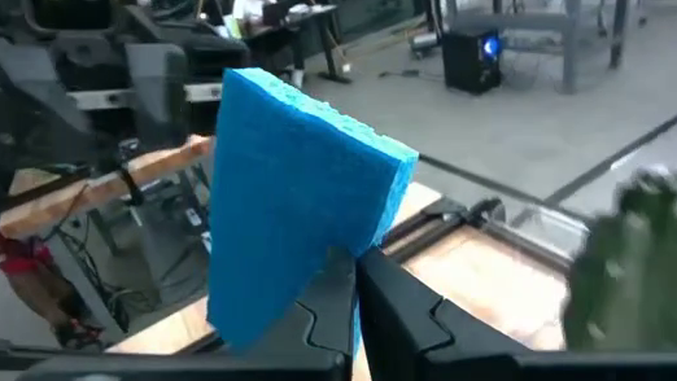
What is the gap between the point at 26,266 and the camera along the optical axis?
1.540 meters

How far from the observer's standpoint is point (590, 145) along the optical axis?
2.463m

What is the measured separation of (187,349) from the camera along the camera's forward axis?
0.631 meters

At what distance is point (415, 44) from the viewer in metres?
4.850

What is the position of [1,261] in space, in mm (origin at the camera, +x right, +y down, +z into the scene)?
(-1157, 243, 1391)

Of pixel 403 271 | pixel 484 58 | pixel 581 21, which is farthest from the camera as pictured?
pixel 484 58

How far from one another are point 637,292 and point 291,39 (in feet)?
14.926

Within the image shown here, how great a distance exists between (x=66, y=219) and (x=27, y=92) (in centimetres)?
140.9

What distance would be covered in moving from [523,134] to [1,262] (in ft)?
9.168

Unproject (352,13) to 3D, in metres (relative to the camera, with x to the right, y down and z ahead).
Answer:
(0.163, -2.183, 5.227)

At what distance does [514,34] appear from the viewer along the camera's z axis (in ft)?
11.598

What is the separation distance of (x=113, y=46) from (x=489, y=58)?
3572 mm

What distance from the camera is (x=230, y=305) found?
0.135m

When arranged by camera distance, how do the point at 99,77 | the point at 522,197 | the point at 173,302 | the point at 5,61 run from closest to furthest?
the point at 5,61
the point at 99,77
the point at 173,302
the point at 522,197

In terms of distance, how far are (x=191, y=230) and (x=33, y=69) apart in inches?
83.00

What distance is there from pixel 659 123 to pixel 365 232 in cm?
305.2

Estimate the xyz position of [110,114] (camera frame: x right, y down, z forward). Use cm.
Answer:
(-12.6, -4.2, 22.8)

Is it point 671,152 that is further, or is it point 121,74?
point 671,152

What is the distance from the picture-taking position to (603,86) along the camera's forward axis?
309.3cm

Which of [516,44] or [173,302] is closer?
[173,302]

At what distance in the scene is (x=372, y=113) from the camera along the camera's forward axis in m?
3.670

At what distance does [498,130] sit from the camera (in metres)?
2.883

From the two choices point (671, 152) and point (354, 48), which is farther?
point (354, 48)
